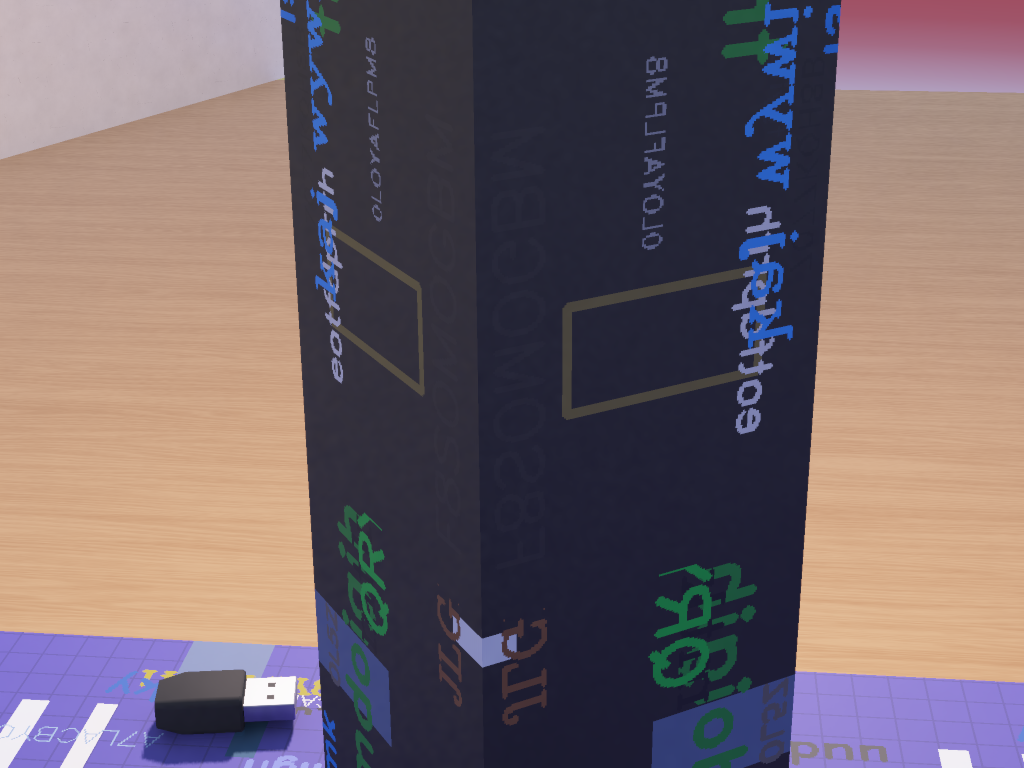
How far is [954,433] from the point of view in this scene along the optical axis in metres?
2.573

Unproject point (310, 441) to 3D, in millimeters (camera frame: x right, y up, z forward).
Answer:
(-39, -11, 325)

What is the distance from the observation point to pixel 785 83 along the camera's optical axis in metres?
0.263

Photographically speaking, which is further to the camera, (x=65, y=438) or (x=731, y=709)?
(x=65, y=438)

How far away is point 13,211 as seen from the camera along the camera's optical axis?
12.031 ft

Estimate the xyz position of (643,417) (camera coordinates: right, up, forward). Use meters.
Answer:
(0.021, -0.005, 0.271)

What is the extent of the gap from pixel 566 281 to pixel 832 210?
3.466 metres

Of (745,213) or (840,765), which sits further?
(840,765)

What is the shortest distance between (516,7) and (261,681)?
0.216m

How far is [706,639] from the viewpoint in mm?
295

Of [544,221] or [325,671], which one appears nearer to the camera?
[544,221]

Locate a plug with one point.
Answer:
(222, 701)

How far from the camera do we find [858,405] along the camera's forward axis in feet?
8.769

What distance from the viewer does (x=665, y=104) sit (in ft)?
0.830

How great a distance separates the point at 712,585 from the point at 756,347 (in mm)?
43

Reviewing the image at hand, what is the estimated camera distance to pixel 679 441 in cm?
27.7

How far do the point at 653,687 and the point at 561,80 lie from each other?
0.360 ft

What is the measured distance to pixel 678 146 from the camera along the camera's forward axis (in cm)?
25.7
